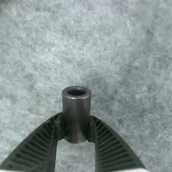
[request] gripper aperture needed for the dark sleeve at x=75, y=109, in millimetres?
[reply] Roughly 18 mm.
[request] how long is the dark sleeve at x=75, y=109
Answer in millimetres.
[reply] I make the dark sleeve at x=75, y=109 about 41 mm.
